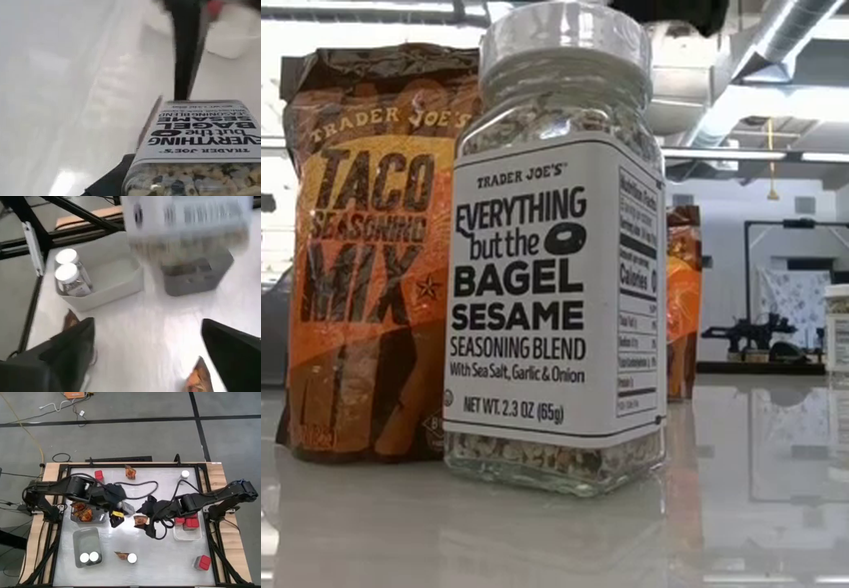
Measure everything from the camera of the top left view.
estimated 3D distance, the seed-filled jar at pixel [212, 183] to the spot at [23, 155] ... 40 centimeters
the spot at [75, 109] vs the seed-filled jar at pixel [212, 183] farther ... the spot at [75, 109]
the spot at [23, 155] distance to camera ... 42 centimeters
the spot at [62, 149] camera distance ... 43 centimeters
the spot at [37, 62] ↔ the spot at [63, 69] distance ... 4 centimeters
